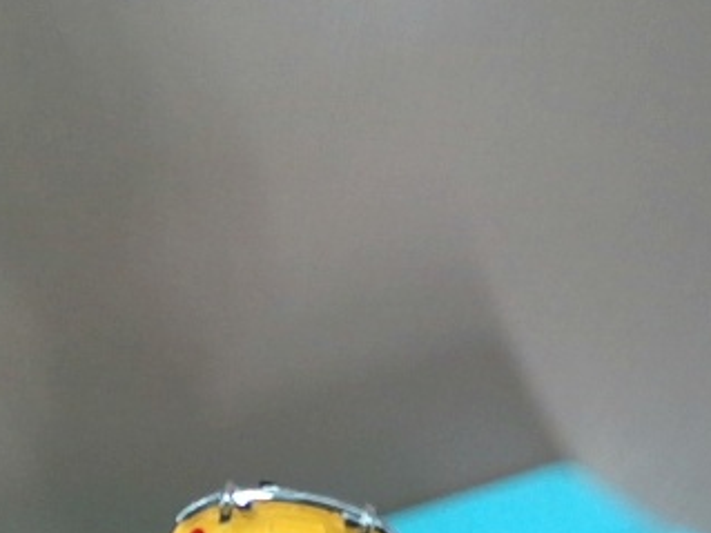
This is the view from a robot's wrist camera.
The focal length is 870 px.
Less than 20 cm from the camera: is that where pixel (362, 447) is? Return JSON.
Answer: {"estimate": false}
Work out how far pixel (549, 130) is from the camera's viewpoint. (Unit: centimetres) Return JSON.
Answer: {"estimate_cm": 29.0}
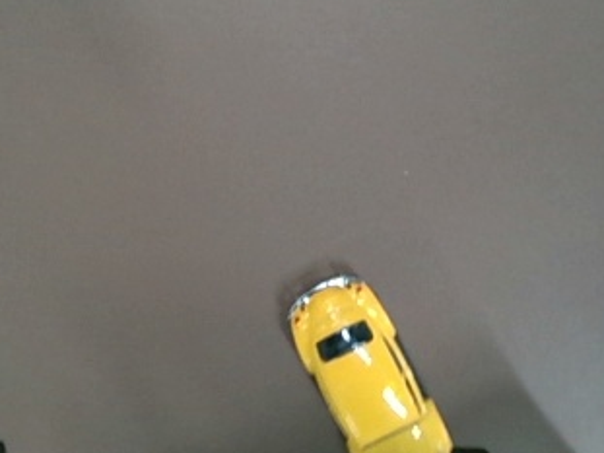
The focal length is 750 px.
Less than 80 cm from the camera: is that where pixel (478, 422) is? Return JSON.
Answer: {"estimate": true}
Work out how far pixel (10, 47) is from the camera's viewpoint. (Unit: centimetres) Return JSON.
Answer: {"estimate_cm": 34.2}
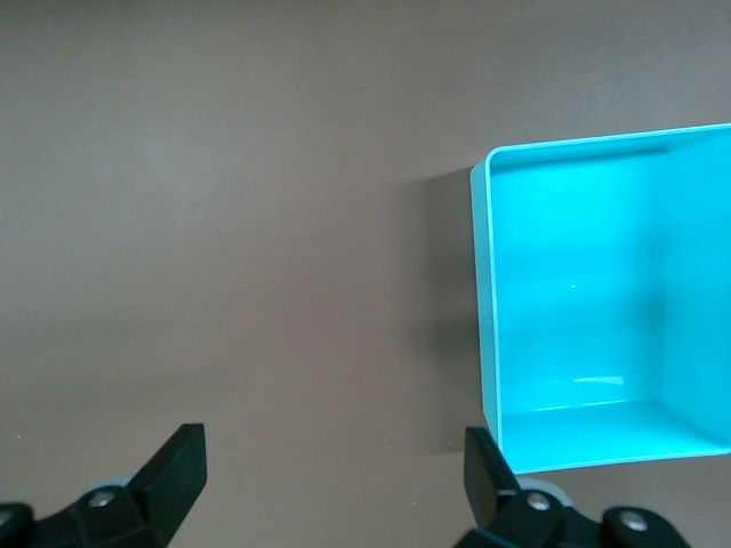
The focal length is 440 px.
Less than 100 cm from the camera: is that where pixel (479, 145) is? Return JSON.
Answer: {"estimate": true}
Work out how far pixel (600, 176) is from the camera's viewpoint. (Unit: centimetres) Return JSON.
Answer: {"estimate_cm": 48.5}
